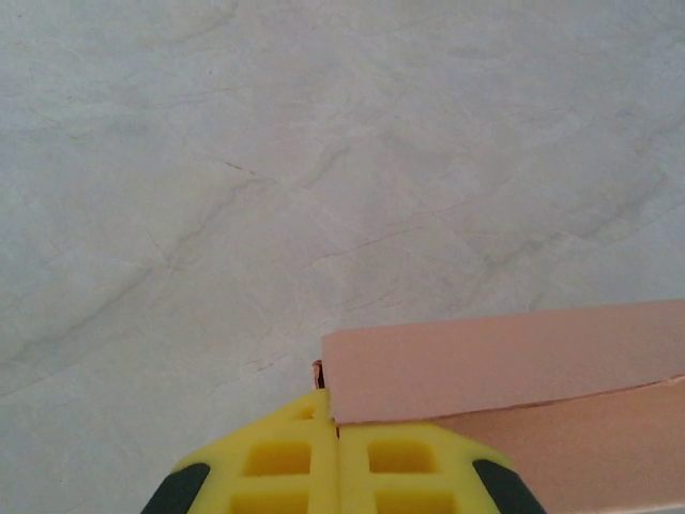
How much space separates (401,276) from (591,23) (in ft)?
0.932

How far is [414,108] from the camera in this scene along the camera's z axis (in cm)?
27.5

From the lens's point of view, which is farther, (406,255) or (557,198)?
(557,198)

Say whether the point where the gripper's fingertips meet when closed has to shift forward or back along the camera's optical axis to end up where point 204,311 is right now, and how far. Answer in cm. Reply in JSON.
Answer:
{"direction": "forward", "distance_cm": 11.4}

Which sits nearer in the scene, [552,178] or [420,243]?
[420,243]

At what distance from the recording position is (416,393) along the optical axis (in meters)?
0.083

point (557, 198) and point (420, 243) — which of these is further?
point (557, 198)

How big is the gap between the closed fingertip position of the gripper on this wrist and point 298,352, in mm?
113

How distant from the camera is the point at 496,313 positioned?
0.737 ft

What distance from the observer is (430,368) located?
0.090 metres

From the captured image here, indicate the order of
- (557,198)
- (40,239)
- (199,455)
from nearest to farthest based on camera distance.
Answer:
(199,455)
(40,239)
(557,198)

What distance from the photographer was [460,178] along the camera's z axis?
0.844 ft

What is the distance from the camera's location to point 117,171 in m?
0.231

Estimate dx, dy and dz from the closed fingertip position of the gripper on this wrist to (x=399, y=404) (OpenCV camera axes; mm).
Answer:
(11, -7, -13)

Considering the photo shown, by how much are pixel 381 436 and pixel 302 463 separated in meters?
0.014

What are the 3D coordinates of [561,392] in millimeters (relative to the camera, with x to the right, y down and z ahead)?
(44, 26, 81)

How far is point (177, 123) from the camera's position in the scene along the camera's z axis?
9.77 inches

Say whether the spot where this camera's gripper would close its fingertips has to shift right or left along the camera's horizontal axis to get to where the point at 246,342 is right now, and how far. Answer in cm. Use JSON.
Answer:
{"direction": "left", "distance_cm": 4.4}

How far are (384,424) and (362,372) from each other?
1.6 centimetres

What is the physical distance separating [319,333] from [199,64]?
19.0 cm

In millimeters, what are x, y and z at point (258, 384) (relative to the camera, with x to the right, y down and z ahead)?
(-36, 59, 196)

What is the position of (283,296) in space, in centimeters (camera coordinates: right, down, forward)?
(-2.7, 1.9, 21.4)

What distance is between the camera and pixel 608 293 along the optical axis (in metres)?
0.238

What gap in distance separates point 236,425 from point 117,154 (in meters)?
0.162

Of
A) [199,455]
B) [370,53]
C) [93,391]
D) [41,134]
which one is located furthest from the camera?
[370,53]

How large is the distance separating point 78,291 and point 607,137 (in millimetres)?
338

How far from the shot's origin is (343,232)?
23.3 cm
